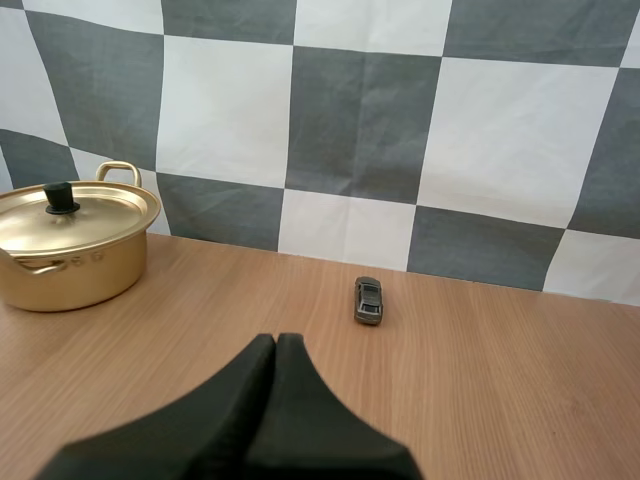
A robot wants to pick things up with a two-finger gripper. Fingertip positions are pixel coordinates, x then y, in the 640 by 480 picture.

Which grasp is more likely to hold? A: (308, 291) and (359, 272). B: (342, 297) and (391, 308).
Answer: B

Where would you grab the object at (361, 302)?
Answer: [[343, 300], [390, 306]]

